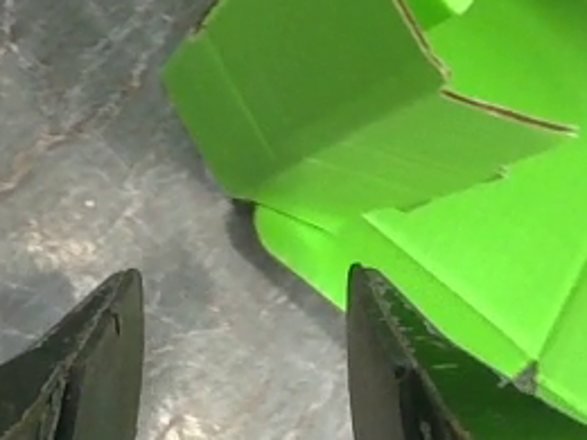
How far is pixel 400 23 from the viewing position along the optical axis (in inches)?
4.30

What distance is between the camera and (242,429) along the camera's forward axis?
0.179 metres

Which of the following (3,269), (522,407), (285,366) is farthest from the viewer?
(285,366)

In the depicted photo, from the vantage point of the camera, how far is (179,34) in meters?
0.176

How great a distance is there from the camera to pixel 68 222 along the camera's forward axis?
0.534 ft

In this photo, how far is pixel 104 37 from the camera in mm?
168

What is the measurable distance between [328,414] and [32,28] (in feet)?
0.324

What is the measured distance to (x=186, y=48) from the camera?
0.516ft

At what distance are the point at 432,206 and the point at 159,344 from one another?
0.067 meters

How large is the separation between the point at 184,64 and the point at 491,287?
87 mm

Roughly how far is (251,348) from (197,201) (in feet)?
0.104

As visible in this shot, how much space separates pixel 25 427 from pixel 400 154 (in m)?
0.074

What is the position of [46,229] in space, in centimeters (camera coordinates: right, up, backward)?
(-4.5, -0.2, -16.1)

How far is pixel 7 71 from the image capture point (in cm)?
15.8

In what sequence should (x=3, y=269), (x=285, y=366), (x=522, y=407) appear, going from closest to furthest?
(x=522, y=407)
(x=3, y=269)
(x=285, y=366)

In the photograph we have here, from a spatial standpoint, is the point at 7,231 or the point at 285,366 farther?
the point at 285,366

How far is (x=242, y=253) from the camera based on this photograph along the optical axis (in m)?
0.181

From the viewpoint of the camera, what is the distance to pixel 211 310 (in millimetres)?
177

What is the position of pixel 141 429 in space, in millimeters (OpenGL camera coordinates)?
(-29, -40, -168)

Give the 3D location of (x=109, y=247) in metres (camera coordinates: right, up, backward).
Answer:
(-0.035, -0.005, -0.167)

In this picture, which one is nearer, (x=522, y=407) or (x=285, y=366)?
(x=522, y=407)

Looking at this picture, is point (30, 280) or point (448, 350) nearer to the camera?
point (448, 350)

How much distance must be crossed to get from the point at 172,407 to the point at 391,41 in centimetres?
9.1
